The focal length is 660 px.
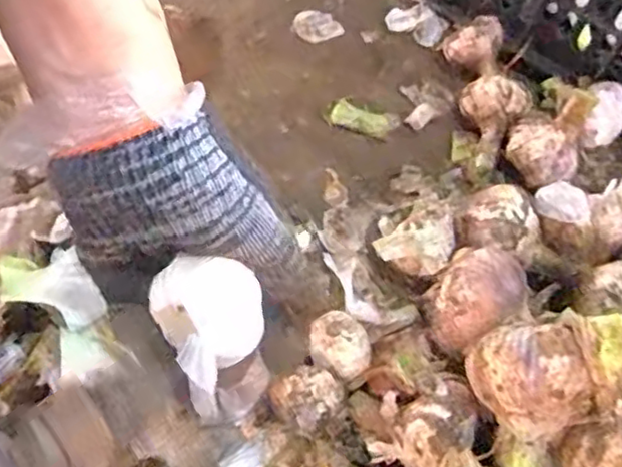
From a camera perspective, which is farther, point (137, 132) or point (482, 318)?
point (482, 318)

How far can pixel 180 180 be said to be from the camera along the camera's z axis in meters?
0.242

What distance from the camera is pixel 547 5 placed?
549 millimetres

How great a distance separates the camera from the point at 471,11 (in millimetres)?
585

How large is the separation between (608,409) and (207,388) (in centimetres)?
19.8

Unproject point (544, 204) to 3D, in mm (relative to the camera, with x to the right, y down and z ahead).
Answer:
(161, -20, 454)

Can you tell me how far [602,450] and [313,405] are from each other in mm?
156

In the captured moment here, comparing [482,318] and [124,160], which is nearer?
[124,160]

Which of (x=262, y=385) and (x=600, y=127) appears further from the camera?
(x=600, y=127)

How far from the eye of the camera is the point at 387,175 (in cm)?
51.1

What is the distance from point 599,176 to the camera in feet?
1.763

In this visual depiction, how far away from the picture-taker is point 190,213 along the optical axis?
0.812 ft

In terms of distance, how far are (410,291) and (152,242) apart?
24.2cm

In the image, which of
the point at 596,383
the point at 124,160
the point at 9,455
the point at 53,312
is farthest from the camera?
the point at 53,312

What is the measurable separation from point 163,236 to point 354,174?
268 millimetres

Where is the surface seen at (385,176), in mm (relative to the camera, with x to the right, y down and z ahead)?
(58, -44, 509)

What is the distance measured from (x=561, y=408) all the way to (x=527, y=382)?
22 mm

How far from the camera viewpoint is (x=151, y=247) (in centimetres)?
26.3

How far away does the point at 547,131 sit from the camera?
0.488 meters

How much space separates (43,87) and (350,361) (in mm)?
242

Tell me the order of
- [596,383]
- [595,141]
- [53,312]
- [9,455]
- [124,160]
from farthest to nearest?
[595,141] > [53,312] > [596,383] > [124,160] > [9,455]

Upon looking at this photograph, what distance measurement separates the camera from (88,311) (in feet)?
1.259

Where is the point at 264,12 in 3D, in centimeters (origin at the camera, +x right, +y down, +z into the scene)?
(-3.9, -18.9, 56.2)
